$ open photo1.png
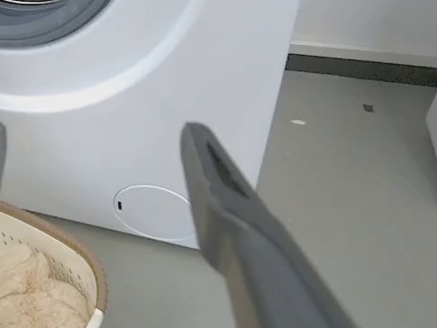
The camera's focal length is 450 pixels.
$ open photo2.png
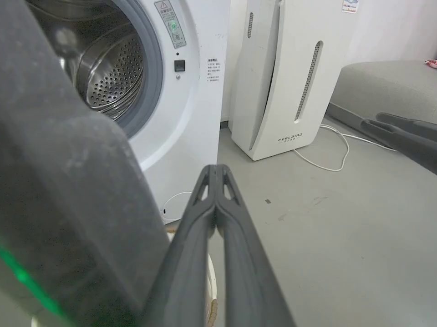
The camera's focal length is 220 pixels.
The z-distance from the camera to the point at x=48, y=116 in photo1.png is 20 inches.
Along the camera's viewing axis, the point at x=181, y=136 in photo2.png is 21 inches out.
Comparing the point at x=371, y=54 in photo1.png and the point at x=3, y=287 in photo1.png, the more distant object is the point at x=371, y=54 in photo1.png.
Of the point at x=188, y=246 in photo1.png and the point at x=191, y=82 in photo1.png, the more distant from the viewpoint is the point at x=188, y=246 in photo1.png.
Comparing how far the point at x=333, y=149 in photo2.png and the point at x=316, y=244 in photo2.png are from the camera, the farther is the point at x=333, y=149 in photo2.png.
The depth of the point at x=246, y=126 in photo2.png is 39 inches.
